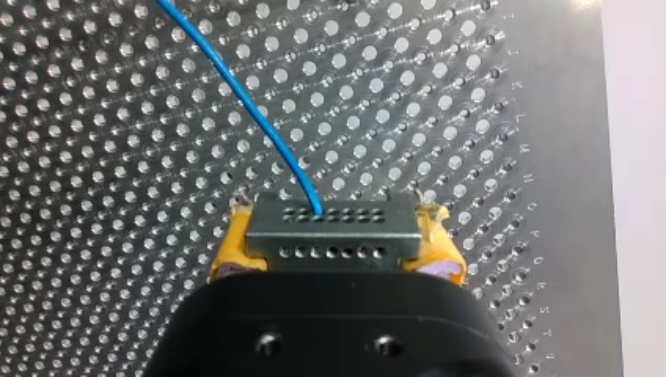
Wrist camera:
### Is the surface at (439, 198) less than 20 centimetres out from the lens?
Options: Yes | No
No

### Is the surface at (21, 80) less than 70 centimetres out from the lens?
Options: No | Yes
Yes

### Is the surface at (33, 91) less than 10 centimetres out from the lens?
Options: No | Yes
No

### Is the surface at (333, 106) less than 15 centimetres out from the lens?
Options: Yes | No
No

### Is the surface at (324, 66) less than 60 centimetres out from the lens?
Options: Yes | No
Yes

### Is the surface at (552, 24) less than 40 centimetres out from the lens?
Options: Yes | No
Yes

